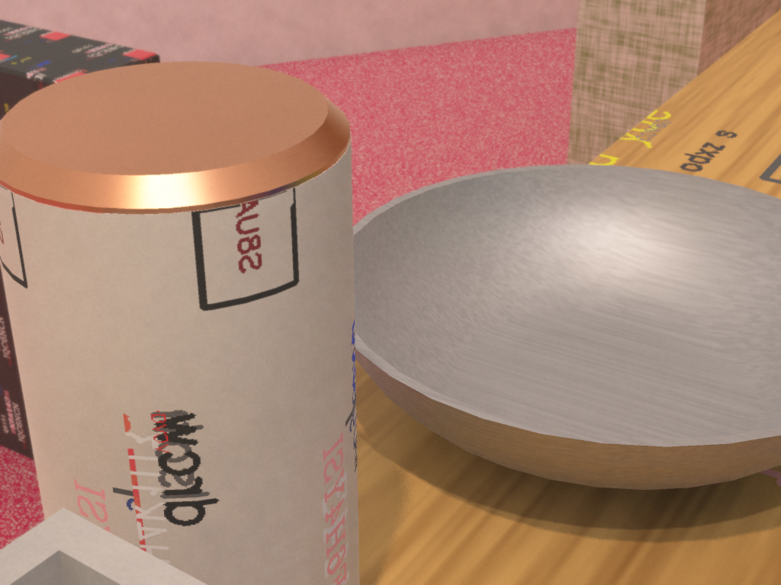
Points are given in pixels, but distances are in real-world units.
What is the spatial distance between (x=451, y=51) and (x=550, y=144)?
0.702 metres

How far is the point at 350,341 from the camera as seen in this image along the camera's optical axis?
0.784 ft

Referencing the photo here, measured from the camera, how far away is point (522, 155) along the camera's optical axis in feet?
8.900

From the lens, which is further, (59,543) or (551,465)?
(551,465)

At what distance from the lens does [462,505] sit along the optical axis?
1.042 ft

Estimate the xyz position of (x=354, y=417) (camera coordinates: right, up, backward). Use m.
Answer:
(-0.007, -0.025, -0.251)

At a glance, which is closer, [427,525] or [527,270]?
[427,525]

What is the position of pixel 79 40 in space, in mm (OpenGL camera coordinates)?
(-381, 309, -1515)

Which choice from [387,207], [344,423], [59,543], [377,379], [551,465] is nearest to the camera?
[59,543]

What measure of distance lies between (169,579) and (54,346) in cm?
5.3

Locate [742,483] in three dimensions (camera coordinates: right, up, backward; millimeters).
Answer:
(93, -50, -325)

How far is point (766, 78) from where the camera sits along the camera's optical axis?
0.610 m

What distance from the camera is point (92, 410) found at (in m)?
0.218

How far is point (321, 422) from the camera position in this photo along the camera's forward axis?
0.766 feet

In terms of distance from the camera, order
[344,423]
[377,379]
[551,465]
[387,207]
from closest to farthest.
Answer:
[344,423] → [551,465] → [377,379] → [387,207]

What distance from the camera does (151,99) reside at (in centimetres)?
22.9

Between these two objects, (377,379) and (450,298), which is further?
(450,298)

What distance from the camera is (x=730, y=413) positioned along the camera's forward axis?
0.346 m

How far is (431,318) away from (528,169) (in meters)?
0.066

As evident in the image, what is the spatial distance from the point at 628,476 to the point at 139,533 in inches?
4.55

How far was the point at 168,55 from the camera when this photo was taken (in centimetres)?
316.3

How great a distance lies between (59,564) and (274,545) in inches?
2.18

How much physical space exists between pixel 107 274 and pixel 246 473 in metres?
0.047
